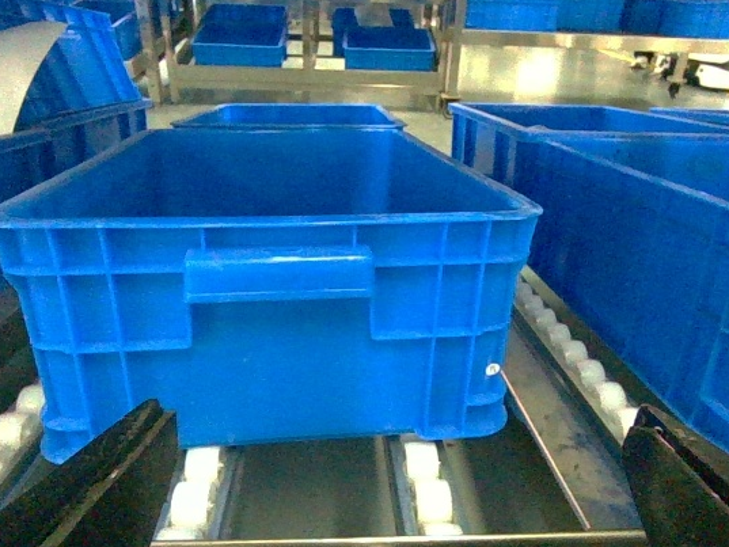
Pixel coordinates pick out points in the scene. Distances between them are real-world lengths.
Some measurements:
The direct distance between the point at (543,314) and the point at (25,59) works out to 64.4 centimetres.
The direct distance between the point at (360,433) and the point at (186,379) works out to 12.1 centimetres.
The scene depth at the point at (543,314) is 59.8 centimetres.
Comparing how far the point at (360,433) and the point at (65,361) are from the camera, the nearer is the point at (65,361).
Measured from the camera, the farther of the point at (12,236) and the point at (186,379) is the point at (186,379).
The z-distance from the camera to the point at (716,387) is 37.6 centimetres.
